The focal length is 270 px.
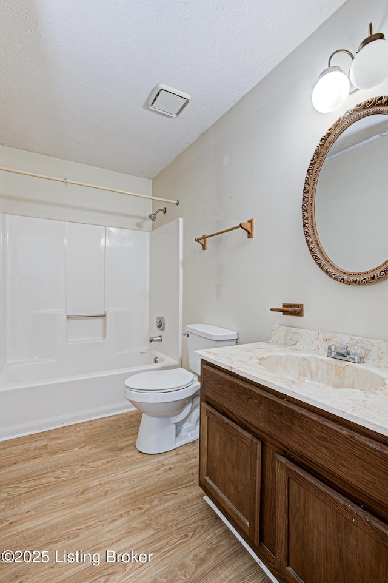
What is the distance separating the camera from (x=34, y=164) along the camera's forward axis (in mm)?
2551

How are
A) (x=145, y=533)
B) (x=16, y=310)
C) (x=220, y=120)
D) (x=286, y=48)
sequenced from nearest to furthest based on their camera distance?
(x=145, y=533) → (x=286, y=48) → (x=220, y=120) → (x=16, y=310)

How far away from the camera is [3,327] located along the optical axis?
2.41 m

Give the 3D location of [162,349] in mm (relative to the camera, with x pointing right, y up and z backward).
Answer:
(-320, -591, -2812)

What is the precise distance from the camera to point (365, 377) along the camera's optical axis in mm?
986

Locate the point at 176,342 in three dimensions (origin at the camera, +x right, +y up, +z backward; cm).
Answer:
(-16, -47, -255)

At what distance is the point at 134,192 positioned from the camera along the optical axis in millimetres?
3074

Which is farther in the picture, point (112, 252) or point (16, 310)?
point (112, 252)

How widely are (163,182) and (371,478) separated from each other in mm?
2854

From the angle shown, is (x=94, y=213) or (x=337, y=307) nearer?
(x=337, y=307)

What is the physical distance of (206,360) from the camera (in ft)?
4.04

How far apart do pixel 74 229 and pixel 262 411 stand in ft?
8.25

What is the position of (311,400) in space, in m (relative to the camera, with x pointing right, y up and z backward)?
(0.32, -0.30, -0.75)

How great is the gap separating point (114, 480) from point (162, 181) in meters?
2.62

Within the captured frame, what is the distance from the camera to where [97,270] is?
9.37 feet

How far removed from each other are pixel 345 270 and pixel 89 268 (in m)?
2.38

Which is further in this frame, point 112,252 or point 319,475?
point 112,252

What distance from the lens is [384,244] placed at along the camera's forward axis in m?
1.05

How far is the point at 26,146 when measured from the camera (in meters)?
2.43

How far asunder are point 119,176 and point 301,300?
246cm

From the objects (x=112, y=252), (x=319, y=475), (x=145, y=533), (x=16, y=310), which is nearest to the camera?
(x=319, y=475)

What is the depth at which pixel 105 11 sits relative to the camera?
1246mm

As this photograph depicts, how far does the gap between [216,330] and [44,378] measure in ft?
5.86
